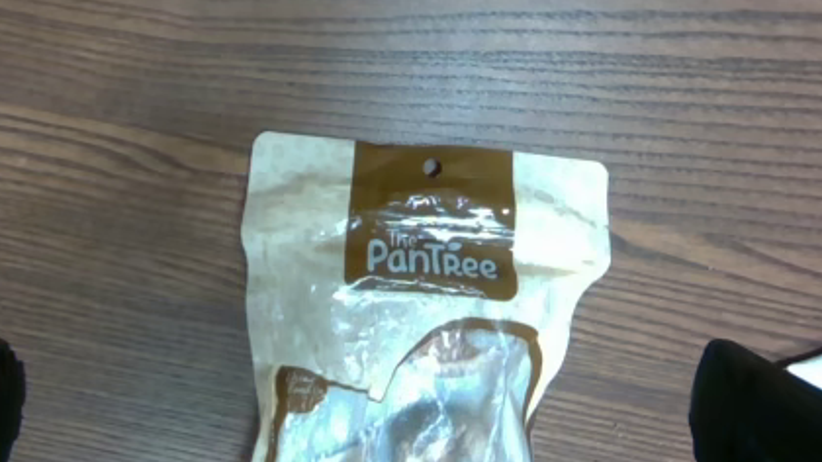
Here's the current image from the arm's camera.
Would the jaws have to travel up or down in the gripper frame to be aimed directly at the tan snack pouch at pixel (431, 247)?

Move down.

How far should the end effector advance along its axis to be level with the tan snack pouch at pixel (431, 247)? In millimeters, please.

Roughly 146 mm ahead of the tips.

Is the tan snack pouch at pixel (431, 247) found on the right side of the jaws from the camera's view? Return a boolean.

true

